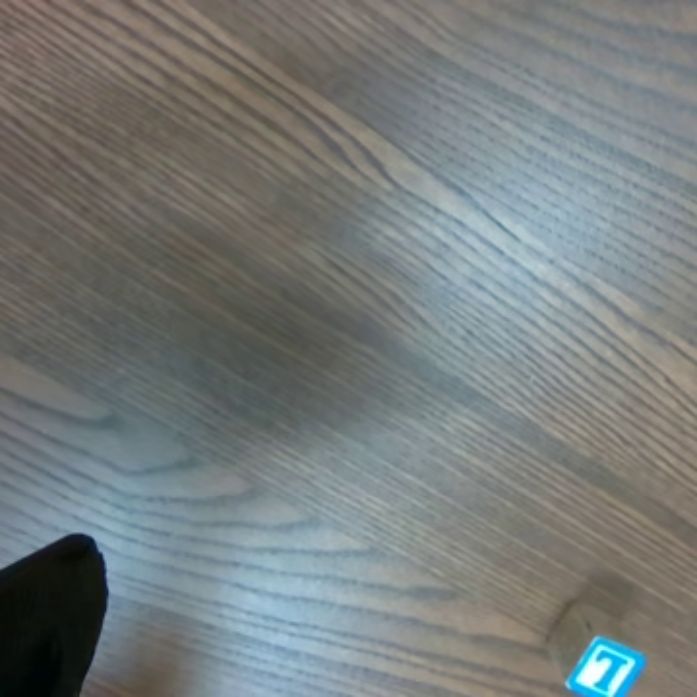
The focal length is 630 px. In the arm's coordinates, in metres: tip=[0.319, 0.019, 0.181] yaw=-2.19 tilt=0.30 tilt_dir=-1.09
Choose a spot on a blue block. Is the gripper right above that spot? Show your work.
Blue block: at (605, 666)
Going straight down, the gripper lands at: (364, 346)
Gap right in the picture ≈ 0.110 m
Gap up in the picture ≈ -0.151 m
Picture right, in the arm's axes = (cos(yaw), sin(yaw)) = (cos(-2.19), sin(-2.19)) = (-0.580, -0.814)
Picture up, in the arm's axes = (-sin(yaw), cos(yaw)) = (0.814, -0.580)
Move = gap right × picture right + gap up × picture up = 0.110 × (-0.580, -0.814) + (-0.151) × (0.814, -0.580) = (-0.187, -0.002) m
Goal = tip + move = (0.319, 0.019) + (-0.187, -0.002) = (0.132, 0.017) m
Length of the move = √((-0.187)² + (-0.002)²) = 0.187 m
Lined up (within 0.02 m)? 0.187 ≥ 0.02, so no
